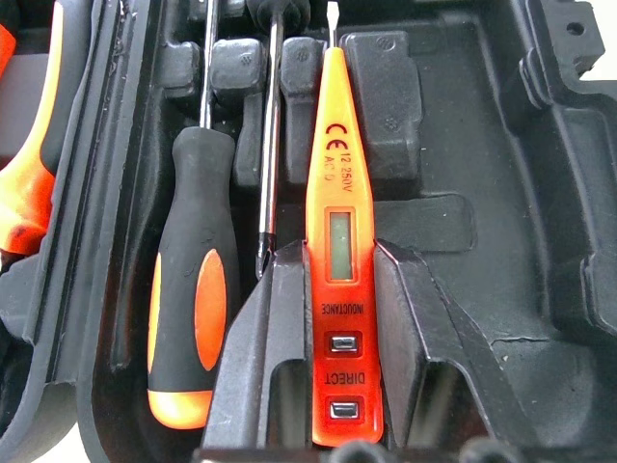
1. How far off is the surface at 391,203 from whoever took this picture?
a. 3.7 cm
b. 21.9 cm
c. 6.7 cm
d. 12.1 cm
d. 12.1 cm
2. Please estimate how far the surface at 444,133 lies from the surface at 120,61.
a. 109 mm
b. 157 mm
a. 109 mm
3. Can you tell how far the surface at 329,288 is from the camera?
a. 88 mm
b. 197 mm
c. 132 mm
a. 88 mm
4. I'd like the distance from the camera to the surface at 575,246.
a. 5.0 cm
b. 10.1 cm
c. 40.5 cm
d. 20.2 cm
b. 10.1 cm
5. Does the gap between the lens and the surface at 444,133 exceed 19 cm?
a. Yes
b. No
b. No
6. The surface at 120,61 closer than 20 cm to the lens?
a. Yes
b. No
a. Yes
